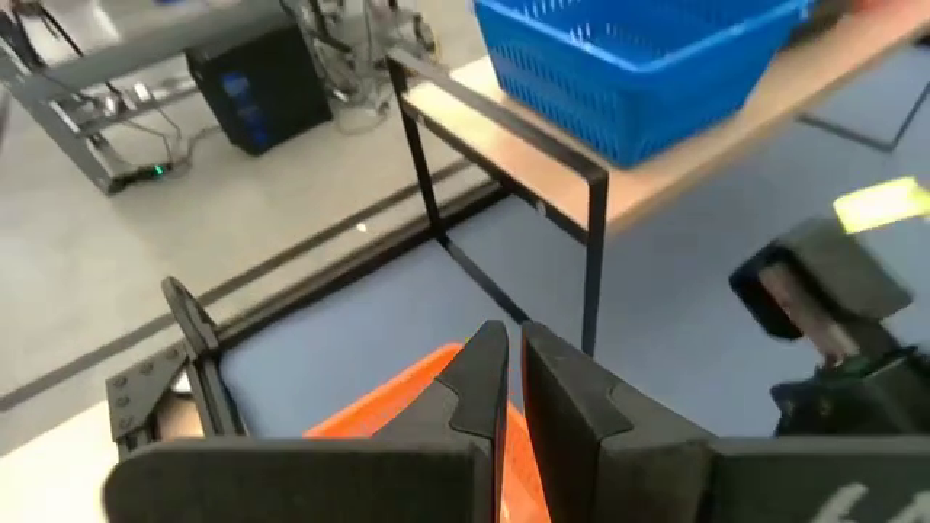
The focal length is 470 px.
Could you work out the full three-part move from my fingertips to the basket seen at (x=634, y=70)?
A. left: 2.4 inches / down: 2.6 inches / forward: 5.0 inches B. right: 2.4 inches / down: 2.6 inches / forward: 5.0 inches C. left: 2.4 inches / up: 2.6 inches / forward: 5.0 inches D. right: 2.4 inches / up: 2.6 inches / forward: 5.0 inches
D
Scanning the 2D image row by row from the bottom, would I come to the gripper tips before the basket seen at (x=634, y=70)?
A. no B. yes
B
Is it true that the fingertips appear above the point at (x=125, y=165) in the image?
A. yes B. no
B
